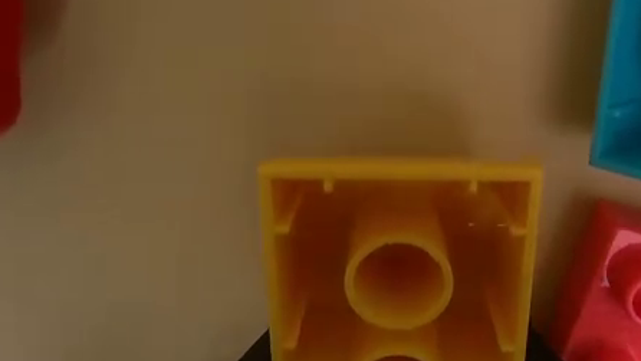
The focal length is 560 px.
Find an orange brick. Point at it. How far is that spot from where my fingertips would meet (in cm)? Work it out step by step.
Where the fingertips would meet: pixel (397, 347), depth ≈ 9.5 cm
Orange brick: pixel (397, 345), depth ≈ 7.0 cm
Forward = object depth - fingertip depth = 7.0 - 9.5 = -2.5 cm
Right of the fingertips ≈ 0.0 cm
Down from the fingertips ≈ -0.9 cm
Distance = √(forward² + right² + down²) = √((-2.5)² + 0.0² + (-0.9)²) = 2.7 cm
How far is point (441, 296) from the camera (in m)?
0.068
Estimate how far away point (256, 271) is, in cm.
9.3
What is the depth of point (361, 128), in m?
0.085
